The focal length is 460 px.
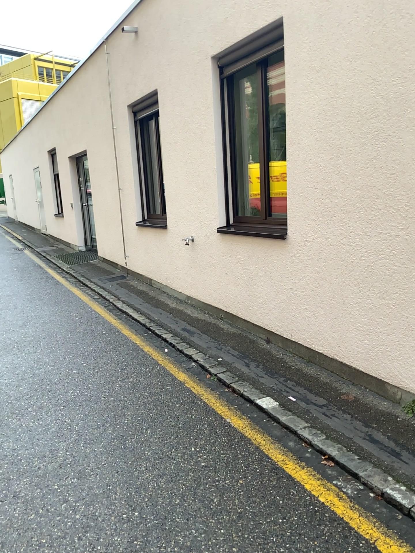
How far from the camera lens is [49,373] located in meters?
3.83

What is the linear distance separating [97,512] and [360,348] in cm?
208

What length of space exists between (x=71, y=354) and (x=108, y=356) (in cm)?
35

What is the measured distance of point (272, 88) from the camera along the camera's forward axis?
4270 mm

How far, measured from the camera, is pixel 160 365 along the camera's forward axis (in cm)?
403

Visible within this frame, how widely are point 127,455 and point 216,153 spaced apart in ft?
10.2

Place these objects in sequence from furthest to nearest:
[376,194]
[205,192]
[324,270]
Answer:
[205,192] → [324,270] → [376,194]

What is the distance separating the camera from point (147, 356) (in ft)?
13.9

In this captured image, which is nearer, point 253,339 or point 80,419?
point 80,419

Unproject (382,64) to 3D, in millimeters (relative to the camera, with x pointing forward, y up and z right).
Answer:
(2818, 1262, 1080)

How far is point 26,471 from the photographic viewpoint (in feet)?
8.41

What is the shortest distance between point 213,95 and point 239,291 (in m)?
2.00

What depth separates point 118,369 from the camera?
393 cm

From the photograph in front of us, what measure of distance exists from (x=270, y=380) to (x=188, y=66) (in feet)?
11.1

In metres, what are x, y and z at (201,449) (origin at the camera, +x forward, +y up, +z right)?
(2.74, -1.07, -0.03)

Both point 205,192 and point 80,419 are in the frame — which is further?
point 205,192

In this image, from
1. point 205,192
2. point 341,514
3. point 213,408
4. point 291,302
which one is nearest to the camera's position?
point 341,514

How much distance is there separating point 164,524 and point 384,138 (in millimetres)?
2512

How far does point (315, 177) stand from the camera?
3.48m

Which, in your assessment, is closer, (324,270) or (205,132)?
(324,270)

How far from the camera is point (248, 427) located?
2.96 m

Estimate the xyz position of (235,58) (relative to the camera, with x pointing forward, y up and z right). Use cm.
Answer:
(430, 199, 27)

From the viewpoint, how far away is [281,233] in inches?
161
